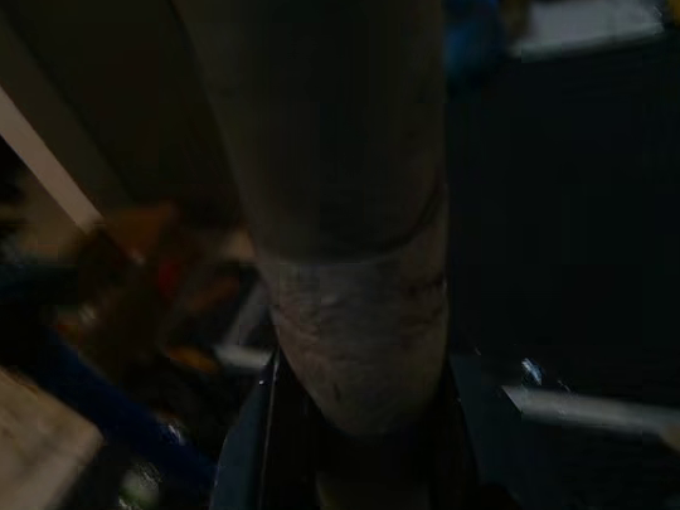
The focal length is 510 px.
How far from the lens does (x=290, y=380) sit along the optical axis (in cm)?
7.3

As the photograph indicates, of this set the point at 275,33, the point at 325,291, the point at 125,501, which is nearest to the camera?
the point at 325,291

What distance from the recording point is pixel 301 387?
0.073 m

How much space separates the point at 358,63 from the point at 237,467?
2.41 inches

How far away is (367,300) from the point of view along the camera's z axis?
63 mm

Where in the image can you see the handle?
[345,257]

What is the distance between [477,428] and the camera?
67 mm

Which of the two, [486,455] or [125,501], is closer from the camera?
[486,455]

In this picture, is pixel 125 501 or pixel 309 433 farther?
pixel 125 501

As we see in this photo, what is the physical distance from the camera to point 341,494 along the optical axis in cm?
8.5

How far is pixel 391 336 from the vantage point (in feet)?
0.207

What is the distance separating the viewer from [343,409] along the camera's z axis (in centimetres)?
7.1

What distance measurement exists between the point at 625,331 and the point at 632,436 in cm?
17.8

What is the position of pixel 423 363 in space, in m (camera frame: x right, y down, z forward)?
(0.011, 0.014, 0.068)

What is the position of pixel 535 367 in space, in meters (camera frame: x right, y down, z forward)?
(0.313, 0.180, 0.841)

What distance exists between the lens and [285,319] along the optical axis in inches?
2.59

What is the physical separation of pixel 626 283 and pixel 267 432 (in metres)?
0.958

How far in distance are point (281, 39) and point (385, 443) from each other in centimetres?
6.6
